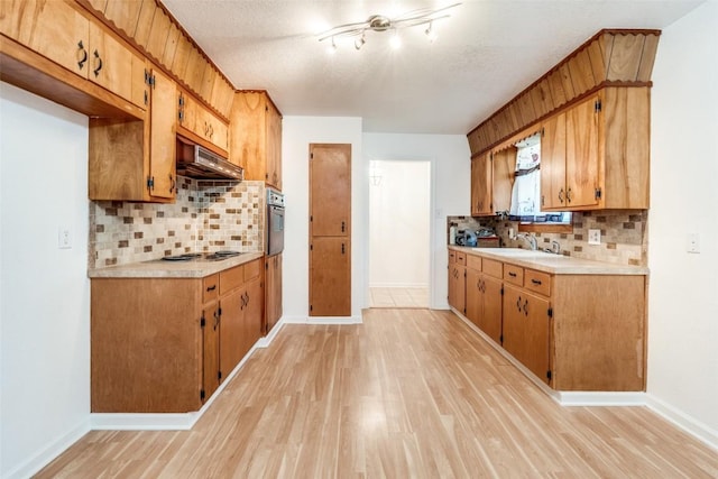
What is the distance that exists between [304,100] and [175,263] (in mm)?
2134

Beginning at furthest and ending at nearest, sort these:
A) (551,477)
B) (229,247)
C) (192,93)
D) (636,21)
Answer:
(229,247) > (192,93) > (636,21) > (551,477)

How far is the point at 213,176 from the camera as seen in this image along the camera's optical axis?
3.11m

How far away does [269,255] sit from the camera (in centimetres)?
340

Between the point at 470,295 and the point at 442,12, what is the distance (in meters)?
2.90

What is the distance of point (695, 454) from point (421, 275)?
4.85m

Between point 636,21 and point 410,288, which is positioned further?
point 410,288

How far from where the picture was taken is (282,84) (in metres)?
3.15

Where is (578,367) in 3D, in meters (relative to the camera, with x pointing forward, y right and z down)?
(2.30, 1.51, 0.88)

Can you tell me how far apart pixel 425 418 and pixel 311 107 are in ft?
10.6

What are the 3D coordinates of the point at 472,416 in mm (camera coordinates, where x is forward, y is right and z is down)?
(2119, 722, 1124)

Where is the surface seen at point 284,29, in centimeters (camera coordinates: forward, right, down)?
(224, -50, -141)

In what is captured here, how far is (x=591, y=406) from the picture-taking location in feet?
7.40

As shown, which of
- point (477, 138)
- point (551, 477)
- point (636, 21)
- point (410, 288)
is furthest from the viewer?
point (410, 288)

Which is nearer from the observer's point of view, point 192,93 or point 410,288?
point 192,93

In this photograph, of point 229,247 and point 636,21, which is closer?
point 636,21

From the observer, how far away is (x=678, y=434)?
6.40 feet

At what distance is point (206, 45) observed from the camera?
248 centimetres

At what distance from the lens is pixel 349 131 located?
4.11m

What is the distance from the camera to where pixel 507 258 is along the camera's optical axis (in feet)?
9.85

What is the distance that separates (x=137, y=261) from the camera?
238 centimetres

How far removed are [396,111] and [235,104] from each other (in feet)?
5.72

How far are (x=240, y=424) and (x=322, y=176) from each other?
281 centimetres
